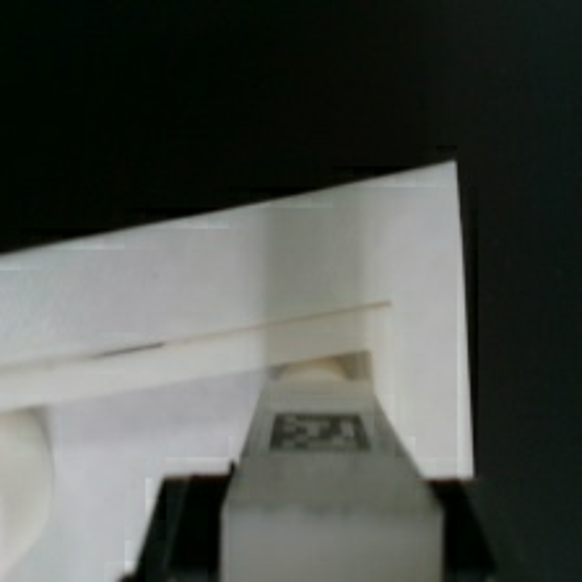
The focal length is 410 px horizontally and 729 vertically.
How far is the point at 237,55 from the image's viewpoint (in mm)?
144

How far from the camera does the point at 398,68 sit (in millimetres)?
141

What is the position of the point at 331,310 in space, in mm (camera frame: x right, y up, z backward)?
(11, -4, -120)

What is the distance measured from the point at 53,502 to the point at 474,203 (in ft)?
0.539

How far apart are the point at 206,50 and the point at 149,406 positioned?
7.5 centimetres

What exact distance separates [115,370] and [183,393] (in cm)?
2.8

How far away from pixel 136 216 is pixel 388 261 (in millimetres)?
90

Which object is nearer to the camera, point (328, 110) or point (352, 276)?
point (352, 276)

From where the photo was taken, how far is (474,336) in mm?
144

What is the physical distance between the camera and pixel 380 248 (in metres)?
0.119

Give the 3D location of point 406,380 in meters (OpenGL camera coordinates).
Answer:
(0.032, -0.015, -0.120)

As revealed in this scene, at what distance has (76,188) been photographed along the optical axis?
0.150m

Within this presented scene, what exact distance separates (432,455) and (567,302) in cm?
6.3

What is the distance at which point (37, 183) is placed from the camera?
15.0cm

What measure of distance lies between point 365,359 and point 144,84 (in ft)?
0.311

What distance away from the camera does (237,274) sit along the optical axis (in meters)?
0.121

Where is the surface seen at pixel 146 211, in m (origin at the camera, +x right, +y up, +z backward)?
(-0.054, 0.015, -0.149)

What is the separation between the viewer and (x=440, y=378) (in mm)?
119

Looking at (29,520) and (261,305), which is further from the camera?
(29,520)

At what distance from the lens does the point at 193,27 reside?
145mm

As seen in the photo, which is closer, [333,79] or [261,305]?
[261,305]
